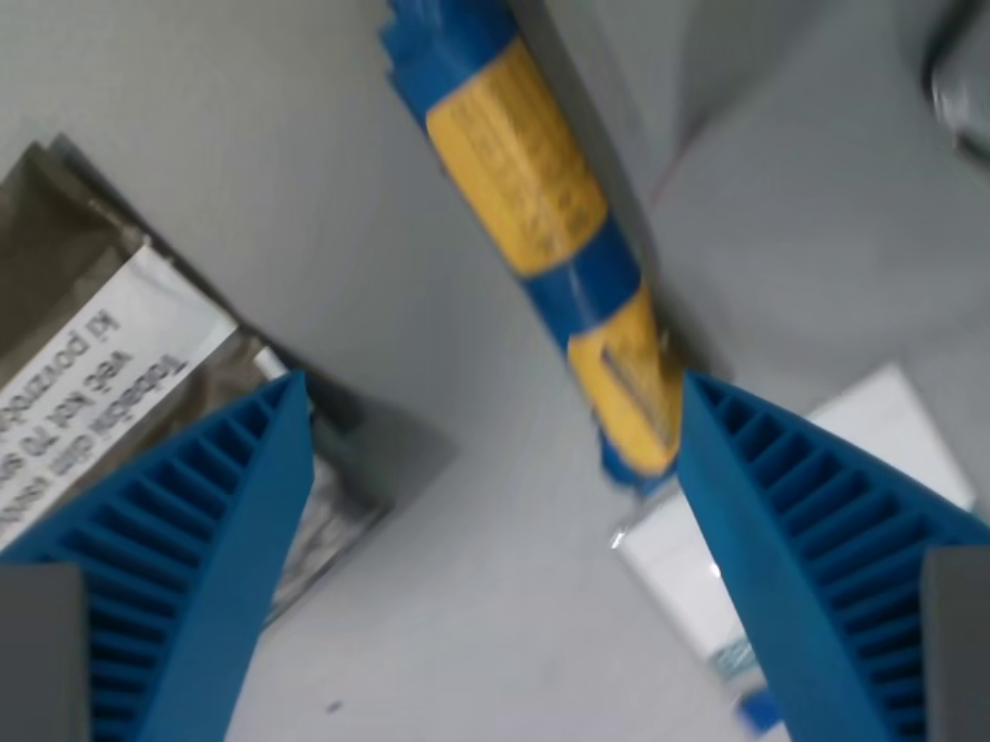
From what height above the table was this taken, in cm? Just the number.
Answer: 27.3
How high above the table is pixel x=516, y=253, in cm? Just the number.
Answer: 2.7
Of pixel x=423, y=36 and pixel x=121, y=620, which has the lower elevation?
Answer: pixel x=423, y=36
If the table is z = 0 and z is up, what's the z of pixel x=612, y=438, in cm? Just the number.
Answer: 2.7
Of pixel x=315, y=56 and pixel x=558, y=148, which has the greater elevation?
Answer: pixel x=558, y=148
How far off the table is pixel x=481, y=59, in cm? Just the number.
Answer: 3.3
